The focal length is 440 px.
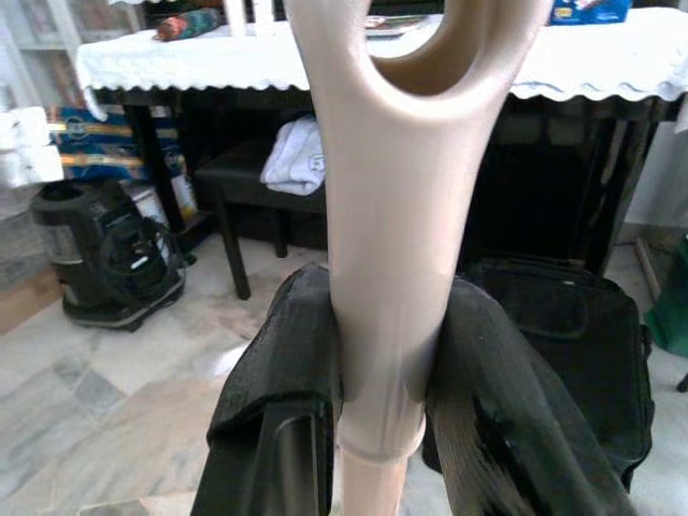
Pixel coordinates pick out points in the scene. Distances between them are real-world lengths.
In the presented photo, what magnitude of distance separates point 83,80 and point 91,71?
42 millimetres

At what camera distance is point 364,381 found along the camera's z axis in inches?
3.27

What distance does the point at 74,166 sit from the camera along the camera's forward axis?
1.174 metres

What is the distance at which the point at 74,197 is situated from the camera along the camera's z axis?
3.729ft

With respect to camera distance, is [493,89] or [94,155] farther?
[94,155]

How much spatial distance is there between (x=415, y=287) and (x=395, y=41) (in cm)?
87.4

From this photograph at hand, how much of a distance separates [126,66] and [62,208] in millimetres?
388

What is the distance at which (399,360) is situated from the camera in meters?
0.078

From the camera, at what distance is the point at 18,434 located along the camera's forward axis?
3.211ft

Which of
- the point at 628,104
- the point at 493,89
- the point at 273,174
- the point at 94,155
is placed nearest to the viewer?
the point at 493,89

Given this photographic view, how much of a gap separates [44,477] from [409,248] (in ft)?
3.732

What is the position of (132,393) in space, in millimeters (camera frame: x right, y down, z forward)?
(-522, 332, 1052)

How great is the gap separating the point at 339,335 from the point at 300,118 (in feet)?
3.358

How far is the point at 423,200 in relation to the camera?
0.061m

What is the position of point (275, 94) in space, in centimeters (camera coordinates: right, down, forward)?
(-16.1, -36.1, 96.5)

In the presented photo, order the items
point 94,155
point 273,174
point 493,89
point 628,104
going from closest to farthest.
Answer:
point 493,89, point 628,104, point 273,174, point 94,155

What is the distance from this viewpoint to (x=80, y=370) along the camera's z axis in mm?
1126

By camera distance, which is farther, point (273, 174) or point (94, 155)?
point (94, 155)

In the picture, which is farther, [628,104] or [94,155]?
[94,155]

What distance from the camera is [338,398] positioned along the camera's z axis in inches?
2.86

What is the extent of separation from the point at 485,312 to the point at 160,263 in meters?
1.289

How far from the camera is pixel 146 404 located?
102.3 centimetres

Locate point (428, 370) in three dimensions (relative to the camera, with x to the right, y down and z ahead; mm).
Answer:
(15, 22, 83)
